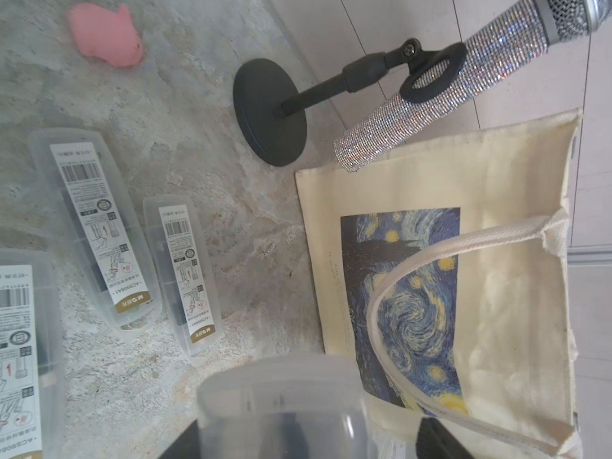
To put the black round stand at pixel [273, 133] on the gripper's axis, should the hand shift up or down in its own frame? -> You'd move up.
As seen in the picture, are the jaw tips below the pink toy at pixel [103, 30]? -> Yes.
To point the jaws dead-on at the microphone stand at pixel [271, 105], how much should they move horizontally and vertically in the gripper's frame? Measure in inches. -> Shift 2.1 in left and 3.0 in up.
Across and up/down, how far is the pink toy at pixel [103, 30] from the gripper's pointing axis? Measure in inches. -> Move 5.8 in left and 4.9 in up.
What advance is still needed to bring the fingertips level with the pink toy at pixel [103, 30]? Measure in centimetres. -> The pink toy at pixel [103, 30]: 19.1 cm.
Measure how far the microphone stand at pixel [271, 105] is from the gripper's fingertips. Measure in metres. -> Roughly 0.332 m.
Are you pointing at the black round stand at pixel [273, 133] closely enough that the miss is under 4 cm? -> no
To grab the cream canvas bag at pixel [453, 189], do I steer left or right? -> Right!
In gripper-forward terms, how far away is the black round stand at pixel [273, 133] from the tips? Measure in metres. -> About 0.309 m.
